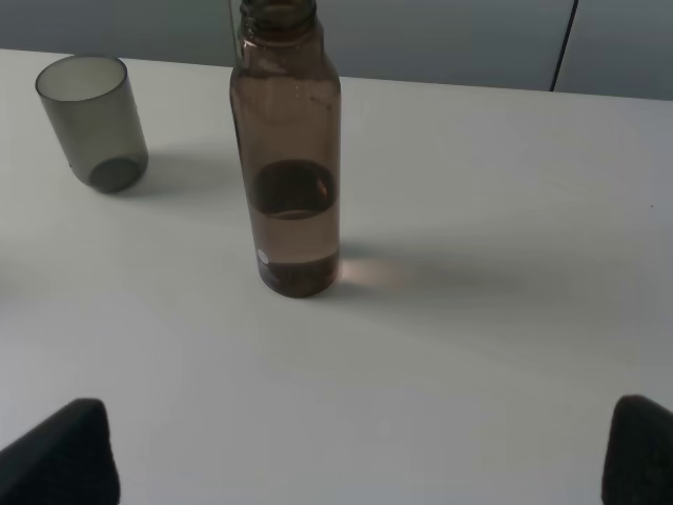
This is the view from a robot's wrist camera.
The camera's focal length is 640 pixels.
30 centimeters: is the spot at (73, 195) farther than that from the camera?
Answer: Yes
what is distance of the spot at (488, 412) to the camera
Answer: About 38.7 centimeters
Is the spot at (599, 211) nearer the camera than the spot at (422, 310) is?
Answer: No
